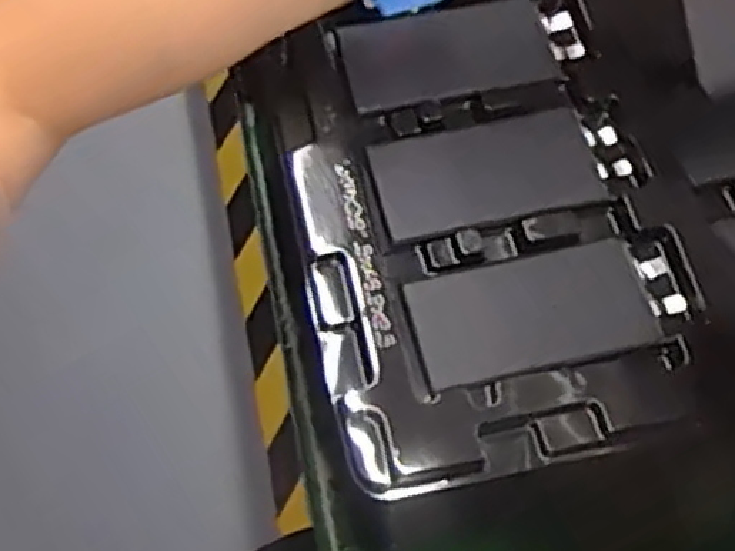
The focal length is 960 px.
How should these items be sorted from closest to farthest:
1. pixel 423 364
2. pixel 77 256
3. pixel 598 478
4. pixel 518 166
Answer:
pixel 423 364, pixel 518 166, pixel 598 478, pixel 77 256

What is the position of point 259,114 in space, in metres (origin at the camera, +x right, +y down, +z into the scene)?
(-0.043, -0.063, 0.377)

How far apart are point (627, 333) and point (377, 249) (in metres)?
0.094

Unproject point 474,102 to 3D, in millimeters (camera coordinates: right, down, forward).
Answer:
(42, -69, 383)

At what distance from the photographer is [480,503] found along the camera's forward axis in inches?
17.05

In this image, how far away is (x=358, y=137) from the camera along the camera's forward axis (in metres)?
0.375

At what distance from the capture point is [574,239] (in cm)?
35.9

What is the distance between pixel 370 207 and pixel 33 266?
1.694ft

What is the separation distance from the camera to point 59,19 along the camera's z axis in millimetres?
339

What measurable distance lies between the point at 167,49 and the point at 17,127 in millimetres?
65

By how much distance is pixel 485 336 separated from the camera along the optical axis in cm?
34.4

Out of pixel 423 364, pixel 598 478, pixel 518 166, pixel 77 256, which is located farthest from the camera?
pixel 77 256

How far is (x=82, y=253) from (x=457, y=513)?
0.487 meters

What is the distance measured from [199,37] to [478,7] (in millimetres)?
122

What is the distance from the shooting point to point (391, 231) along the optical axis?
0.360 meters

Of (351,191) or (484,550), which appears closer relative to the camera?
(351,191)

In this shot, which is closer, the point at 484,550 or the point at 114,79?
the point at 114,79

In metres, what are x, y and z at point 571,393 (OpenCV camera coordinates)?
(0.069, 0.040, 0.329)

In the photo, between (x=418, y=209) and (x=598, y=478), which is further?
(x=598, y=478)

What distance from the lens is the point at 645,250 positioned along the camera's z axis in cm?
36.0

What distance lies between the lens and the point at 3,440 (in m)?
0.833

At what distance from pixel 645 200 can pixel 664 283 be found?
32 millimetres

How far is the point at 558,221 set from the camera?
0.361m
